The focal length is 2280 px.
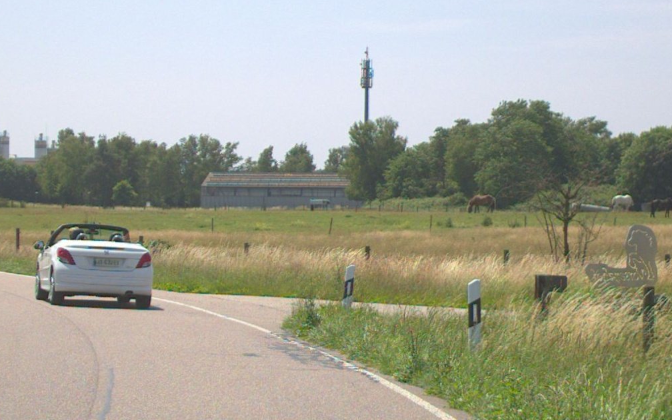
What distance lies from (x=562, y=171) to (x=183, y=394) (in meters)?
26.5

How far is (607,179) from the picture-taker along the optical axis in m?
47.4

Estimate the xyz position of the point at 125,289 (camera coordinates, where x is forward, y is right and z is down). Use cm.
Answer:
(3711, -342, 129)

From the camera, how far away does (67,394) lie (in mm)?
21926

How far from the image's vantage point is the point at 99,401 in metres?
21.0

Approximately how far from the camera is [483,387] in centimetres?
2020

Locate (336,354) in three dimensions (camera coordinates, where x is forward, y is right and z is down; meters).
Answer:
(30.15, 0.01, 1.89)

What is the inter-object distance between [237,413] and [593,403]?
3159 mm

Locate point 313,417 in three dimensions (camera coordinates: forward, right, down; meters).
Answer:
(19.69, -0.20, 1.78)

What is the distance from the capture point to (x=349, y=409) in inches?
813

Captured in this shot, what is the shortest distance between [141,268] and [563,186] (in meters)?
13.3

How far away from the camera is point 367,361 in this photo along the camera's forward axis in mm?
27559

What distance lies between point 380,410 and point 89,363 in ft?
22.0

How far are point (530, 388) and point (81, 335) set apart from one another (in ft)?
45.9

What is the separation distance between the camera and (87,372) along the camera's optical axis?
25.2 meters

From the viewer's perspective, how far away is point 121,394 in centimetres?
2186

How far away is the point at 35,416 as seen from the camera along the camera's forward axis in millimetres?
19419
